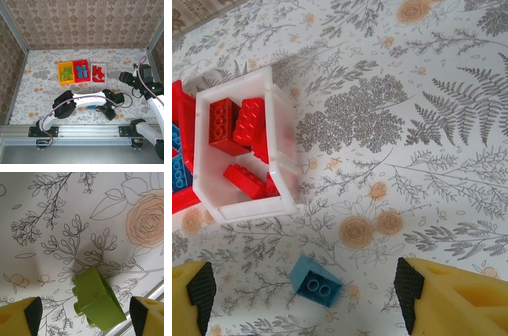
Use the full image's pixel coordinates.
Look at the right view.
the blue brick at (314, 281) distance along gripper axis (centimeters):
15
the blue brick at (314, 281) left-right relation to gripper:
right
